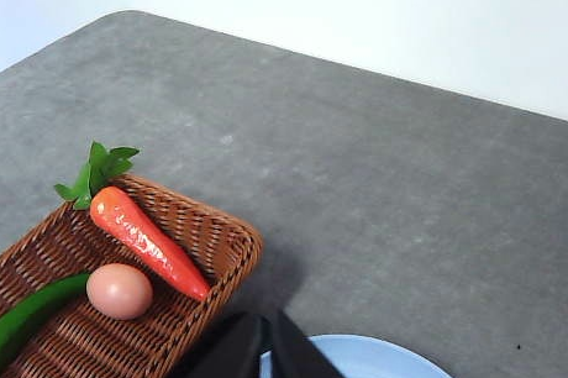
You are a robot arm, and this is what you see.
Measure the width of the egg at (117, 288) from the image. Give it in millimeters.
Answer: 51 millimeters.
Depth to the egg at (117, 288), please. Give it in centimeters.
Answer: 44.0 centimeters.
